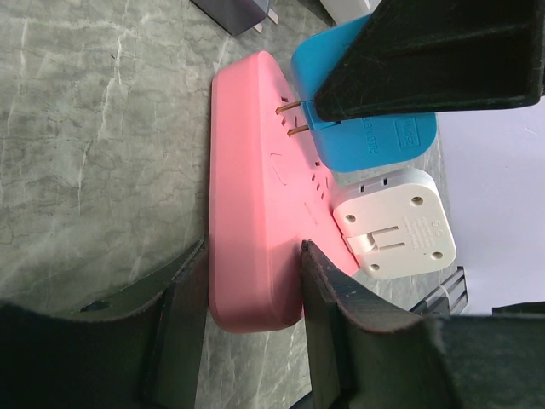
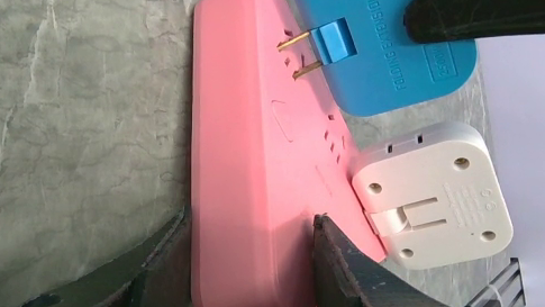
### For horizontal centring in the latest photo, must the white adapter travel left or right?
left

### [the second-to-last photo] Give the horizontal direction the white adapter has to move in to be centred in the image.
left

